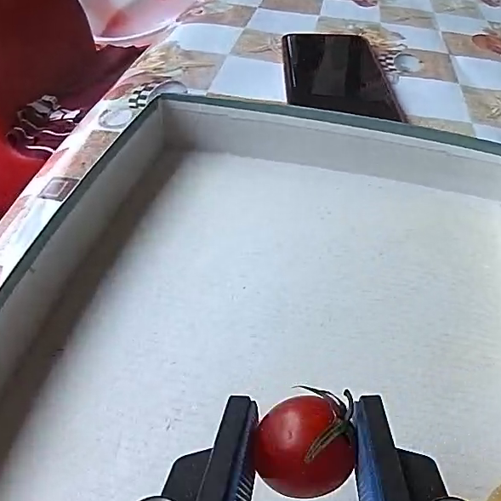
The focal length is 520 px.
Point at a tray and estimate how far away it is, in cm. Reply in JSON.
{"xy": [259, 250], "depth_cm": 24.1}
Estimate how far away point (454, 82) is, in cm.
39.6
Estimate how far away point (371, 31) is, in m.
0.464
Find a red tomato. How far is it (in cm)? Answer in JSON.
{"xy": [293, 458], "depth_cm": 10.5}
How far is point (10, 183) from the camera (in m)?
0.811
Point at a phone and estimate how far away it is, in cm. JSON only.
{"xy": [331, 70], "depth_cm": 37.2}
